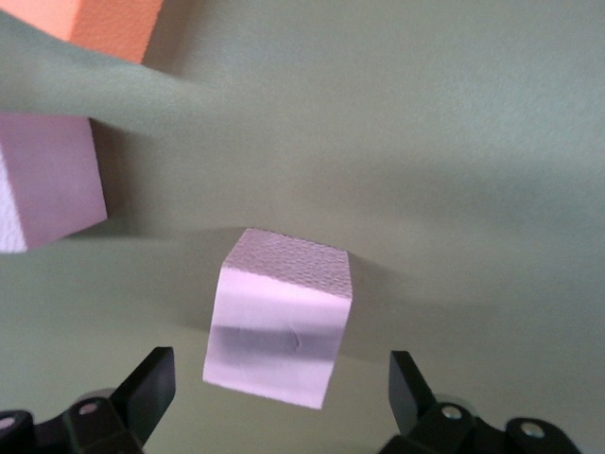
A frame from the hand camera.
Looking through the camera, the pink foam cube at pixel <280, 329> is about 163 millimetres away.
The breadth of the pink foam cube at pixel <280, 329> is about 59 millimetres.
